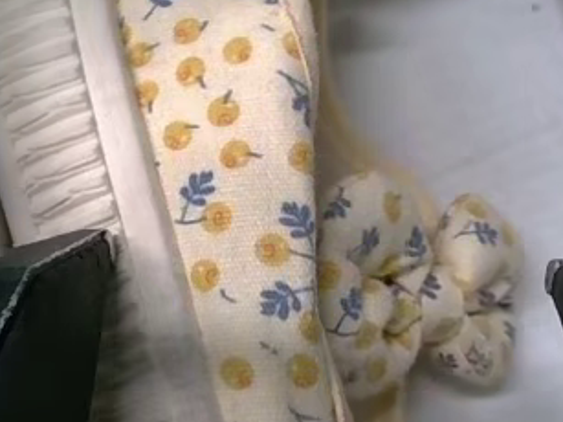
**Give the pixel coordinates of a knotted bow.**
419,290

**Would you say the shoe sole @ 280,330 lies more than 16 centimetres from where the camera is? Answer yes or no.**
This photo doesn't show any shoe sole.

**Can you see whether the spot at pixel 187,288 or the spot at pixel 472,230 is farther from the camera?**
the spot at pixel 472,230

